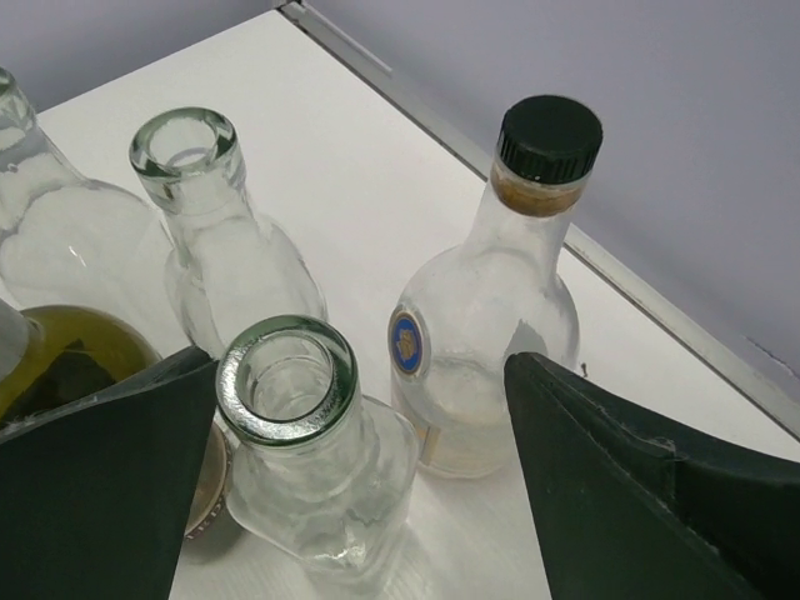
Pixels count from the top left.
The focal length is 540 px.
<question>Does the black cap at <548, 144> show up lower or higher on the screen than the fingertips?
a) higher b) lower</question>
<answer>a</answer>
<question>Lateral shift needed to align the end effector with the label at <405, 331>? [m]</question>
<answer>right: 0.019 m</answer>
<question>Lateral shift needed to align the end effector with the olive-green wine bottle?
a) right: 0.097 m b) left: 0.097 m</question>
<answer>b</answer>
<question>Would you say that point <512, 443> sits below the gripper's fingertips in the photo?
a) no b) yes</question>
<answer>b</answer>
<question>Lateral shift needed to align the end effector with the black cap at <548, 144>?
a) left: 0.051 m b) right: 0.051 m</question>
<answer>b</answer>
